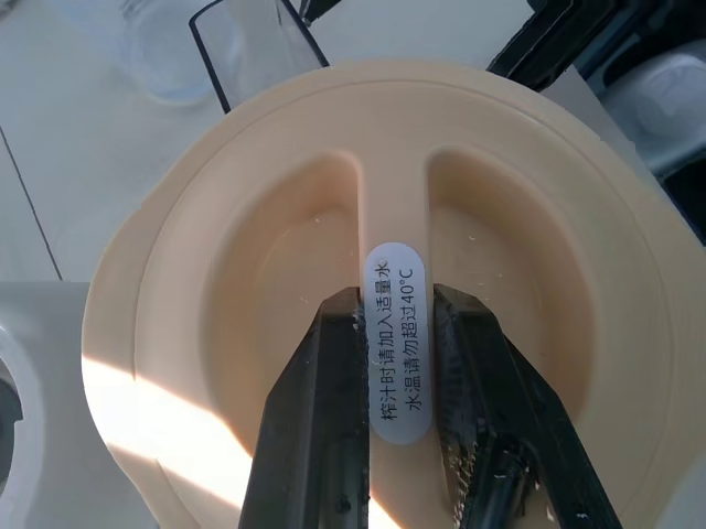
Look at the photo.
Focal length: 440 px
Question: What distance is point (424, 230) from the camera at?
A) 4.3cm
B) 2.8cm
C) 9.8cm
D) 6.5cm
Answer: C) 9.8cm

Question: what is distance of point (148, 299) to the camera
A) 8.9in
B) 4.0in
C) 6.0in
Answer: B) 4.0in

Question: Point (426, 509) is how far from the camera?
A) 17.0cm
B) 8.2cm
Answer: B) 8.2cm

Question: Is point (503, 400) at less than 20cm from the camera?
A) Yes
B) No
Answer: A) Yes

